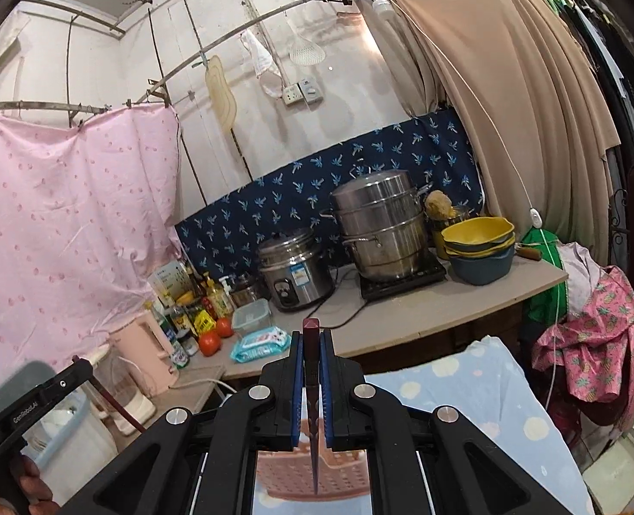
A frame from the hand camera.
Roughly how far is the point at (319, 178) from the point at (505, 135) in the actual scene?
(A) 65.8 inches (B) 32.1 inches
B
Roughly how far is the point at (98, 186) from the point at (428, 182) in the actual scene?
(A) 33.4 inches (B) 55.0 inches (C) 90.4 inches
B
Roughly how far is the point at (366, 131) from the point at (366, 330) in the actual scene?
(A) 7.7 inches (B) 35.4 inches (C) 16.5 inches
B
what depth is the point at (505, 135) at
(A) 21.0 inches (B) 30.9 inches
B
